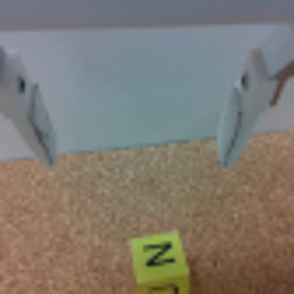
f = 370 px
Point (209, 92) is 5.4 cm above the table.
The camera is 25.5 cm above the table.
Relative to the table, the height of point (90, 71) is 8.7 cm.
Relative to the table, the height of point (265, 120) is 1.6 cm.
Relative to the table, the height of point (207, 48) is 9.9 cm.
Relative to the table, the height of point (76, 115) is 4.3 cm.
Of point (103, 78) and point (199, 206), point (103, 78) is higher.
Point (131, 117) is 3.4 cm above the table.
